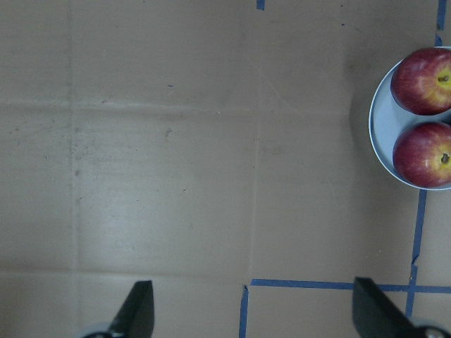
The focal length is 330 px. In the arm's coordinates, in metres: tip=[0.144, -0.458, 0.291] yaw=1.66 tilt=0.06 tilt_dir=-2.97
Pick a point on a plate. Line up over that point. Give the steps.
Plate: pixel (389, 119)
Going straight down, the gripper lands at: (238, 201)
Error right in the image ≈ 0.200 m
Error up in the image ≈ 0.107 m
Image right, in the arm's axes = (cos(yaw), sin(yaw)) = (cos(1.66), sin(1.66)) = (-0.089, 0.996)
Image up, in the arm's axes = (-sin(yaw), cos(yaw)) = (-0.996, -0.089)
Move = error right * image right + error up * image up = 0.200 * (-0.089, 0.996) + 0.107 * (-0.996, -0.089) = (-0.124, 0.190) m
New position = tip + move = (0.144, -0.458) + (-0.124, 0.190) = (0.020, -0.268) m
Length of the move = sqrt((-0.124)^2 + 0.190^2) = 0.227 m
Lined up before moving (within 0.02 m)? 0.227 >= 0.02, so no
